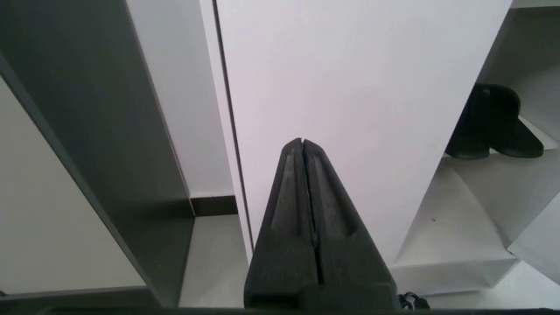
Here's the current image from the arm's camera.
depth from camera for the point at (203, 105)
A) 22.4 centimeters B) 36.4 centimeters C) 13.8 centimeters D) 59.0 centimeters
D
depth of the point at (37, 294) relative to the point at (68, 79), how much more
A) 38.4 centimeters B) 77.9 centimeters C) 19.0 centimeters D) 9.4 centimeters
C
Is the point at (481, 195) in excess of 40 centimeters from the lens?
A) No B) Yes
B
